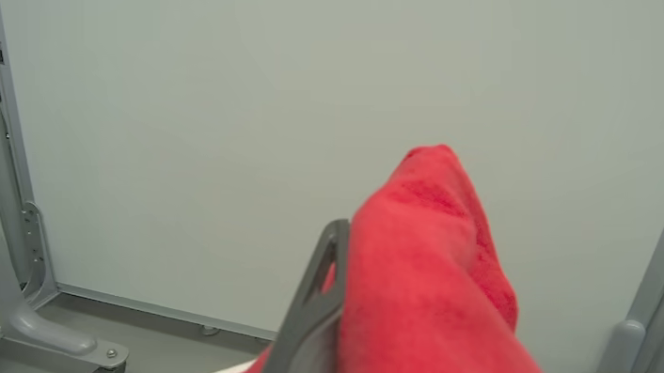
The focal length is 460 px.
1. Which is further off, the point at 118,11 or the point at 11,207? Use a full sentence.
Comparing the point at 118,11 with the point at 11,207, the object at greater depth is the point at 11,207.
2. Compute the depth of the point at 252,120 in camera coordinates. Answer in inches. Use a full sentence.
The distance from the camera to the point at 252,120 is 25.7 inches.
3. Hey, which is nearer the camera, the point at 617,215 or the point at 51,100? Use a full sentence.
Of the two, the point at 617,215 and the point at 51,100, the one nearest the camera is the point at 617,215.
